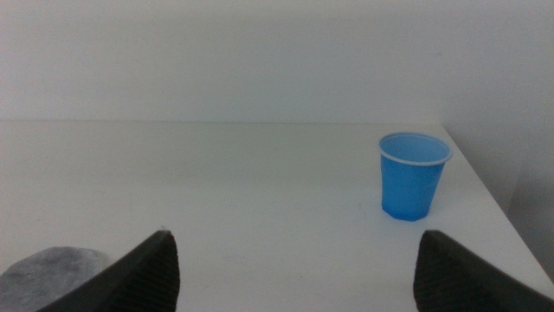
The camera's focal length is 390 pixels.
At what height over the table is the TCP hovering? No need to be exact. around 17 centimetres
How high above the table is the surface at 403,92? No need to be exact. around 5 centimetres
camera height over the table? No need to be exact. around 25 centimetres
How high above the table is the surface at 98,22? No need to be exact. around 16 centimetres
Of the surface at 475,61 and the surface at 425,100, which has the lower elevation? the surface at 425,100
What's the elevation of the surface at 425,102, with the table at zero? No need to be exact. around 4 centimetres
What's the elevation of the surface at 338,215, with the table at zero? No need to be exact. around 0 centimetres
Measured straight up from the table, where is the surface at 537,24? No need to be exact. around 15 centimetres
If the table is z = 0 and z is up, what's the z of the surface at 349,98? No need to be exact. around 4 centimetres
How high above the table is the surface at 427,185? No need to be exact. around 5 centimetres
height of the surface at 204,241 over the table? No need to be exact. around 0 centimetres
